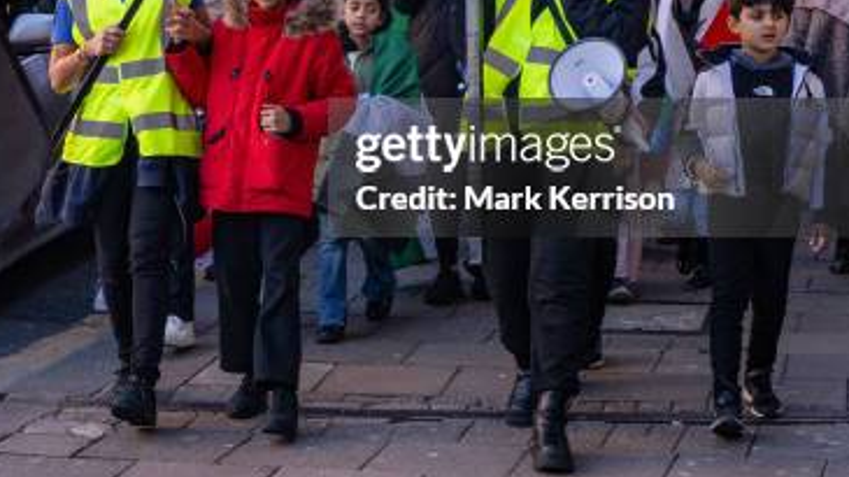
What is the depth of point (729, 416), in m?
6.719
